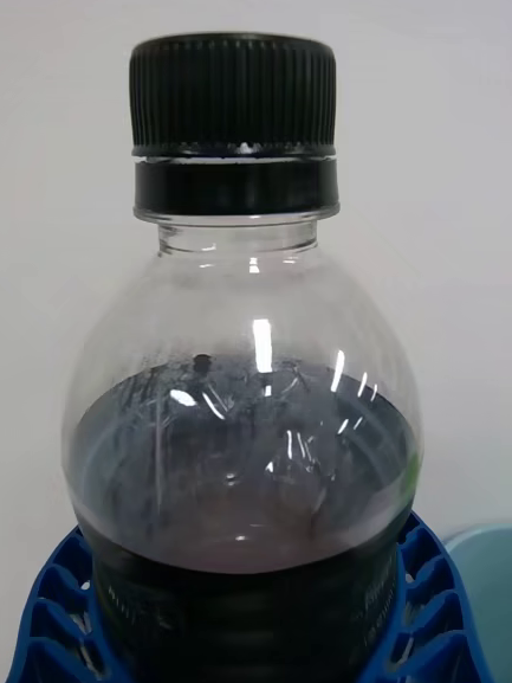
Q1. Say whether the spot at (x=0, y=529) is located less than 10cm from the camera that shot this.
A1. No

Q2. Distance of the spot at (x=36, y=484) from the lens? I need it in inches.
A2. Approximately 9.6in

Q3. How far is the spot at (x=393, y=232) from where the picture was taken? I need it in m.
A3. Approximately 0.240m

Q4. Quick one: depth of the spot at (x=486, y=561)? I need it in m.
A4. Approximately 0.312m

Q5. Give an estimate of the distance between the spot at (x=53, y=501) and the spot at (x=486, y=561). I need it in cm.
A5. Approximately 28.3cm

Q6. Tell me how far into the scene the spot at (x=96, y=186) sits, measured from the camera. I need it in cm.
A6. Approximately 21.2cm

